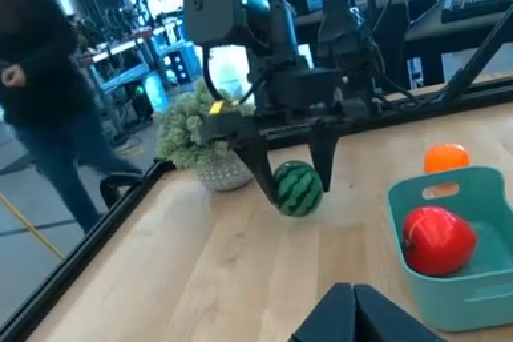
**If this image loads line by line from the bottom up, which of the orange ball @ (447, 156) or the teal tupperware @ (491, 294) appears on screen first?
[1] the orange ball
[2] the teal tupperware**
[2] the teal tupperware

**If the orange ball @ (447, 156) and the teal tupperware @ (491, 294) swapped places, would the orange ball @ (447, 156) look smaller to the camera afterward?
[1] yes
[2] no**
[2] no

**Looking from the camera, should the label 'the dark green striped ball @ (299, 180) is on the right of the orange ball @ (447, 156)' be rejected?
[1] no
[2] yes**
[2] yes

**Assuming the lens faces north, is the dark green striped ball @ (299, 180) east or west of the teal tupperware @ (491, 294)?
[1] east
[2] west**
[2] west

**Were the teal tupperware @ (491, 294) exchanged with an item placed at the very middle of the picture, in which direction, left or right, would the teal tupperware @ (491, 294) be carried?
[1] right
[2] left**
[2] left

**Which of the orange ball @ (447, 156) or the teal tupperware @ (491, 294) could a straight wire from the camera reach only using the longer length?
[1] the teal tupperware
[2] the orange ball**
[2] the orange ball

